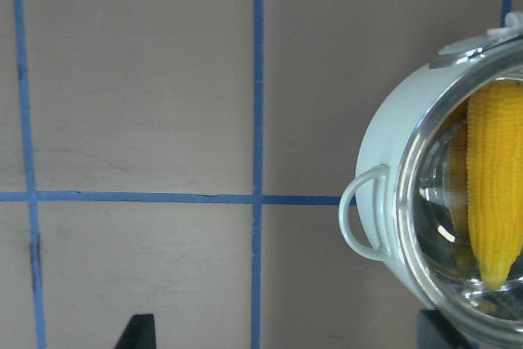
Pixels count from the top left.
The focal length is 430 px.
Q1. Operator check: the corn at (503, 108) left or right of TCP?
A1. Should be right.

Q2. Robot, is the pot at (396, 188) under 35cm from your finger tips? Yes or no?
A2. Yes

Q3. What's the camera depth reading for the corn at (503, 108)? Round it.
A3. Roughly 34cm from the viewpoint.

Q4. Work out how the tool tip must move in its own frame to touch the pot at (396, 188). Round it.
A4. In the gripper's frame, the offset from the fingertips to the pot at (396, 188) is 9cm right, 3cm up and 15cm forward.

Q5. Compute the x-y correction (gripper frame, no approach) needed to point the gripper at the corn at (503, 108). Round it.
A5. It's 19cm right and 9cm up in the gripper's frame.

